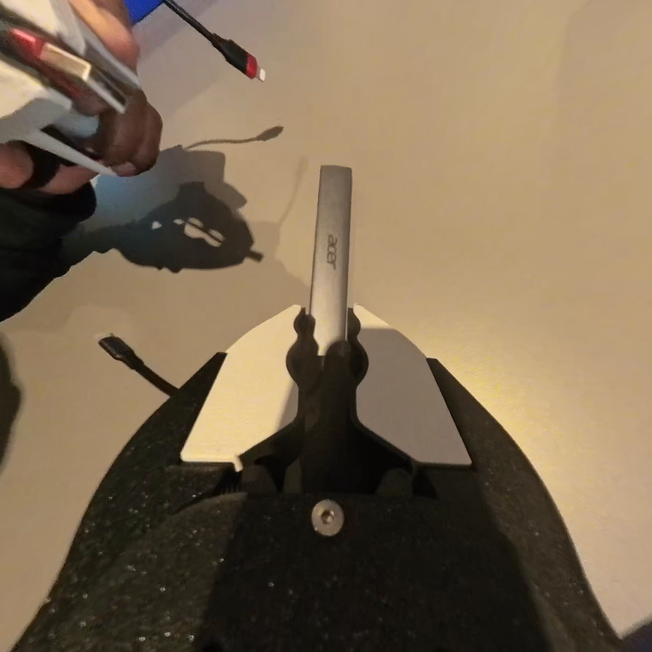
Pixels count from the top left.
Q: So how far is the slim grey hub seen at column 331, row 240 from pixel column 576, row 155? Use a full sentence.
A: distance from the slim grey hub seen at column 331, row 240 to pixel column 576, row 155 is roughly 14.2 centimetres
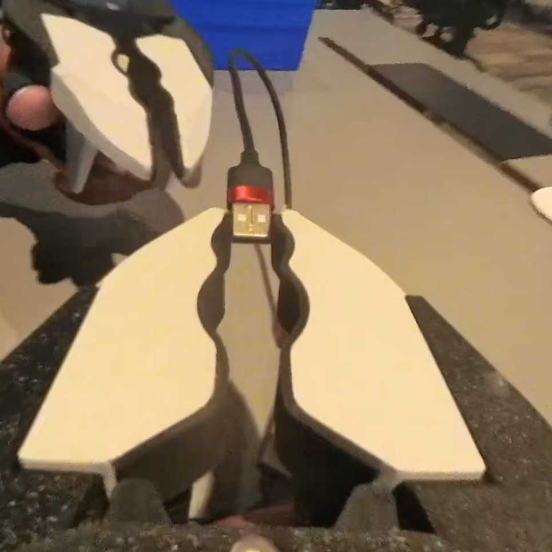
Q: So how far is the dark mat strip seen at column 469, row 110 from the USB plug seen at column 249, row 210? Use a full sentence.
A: distance from the dark mat strip seen at column 469, row 110 to the USB plug seen at column 249, row 210 is roughly 48.3 centimetres
